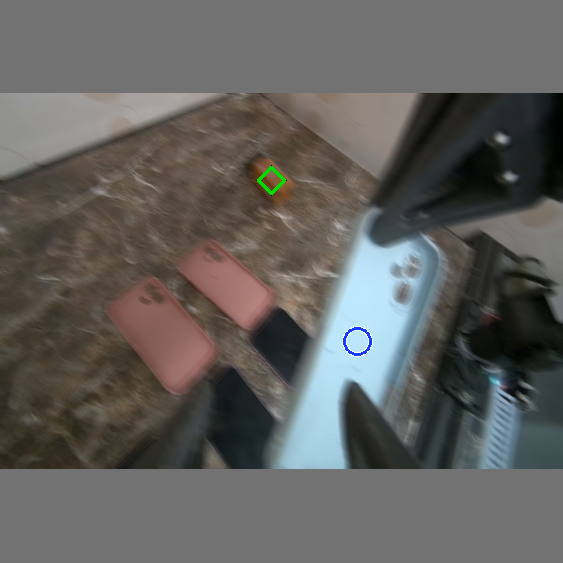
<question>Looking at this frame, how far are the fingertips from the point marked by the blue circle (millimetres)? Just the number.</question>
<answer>71</answer>
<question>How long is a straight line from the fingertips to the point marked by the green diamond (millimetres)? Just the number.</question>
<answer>420</answer>
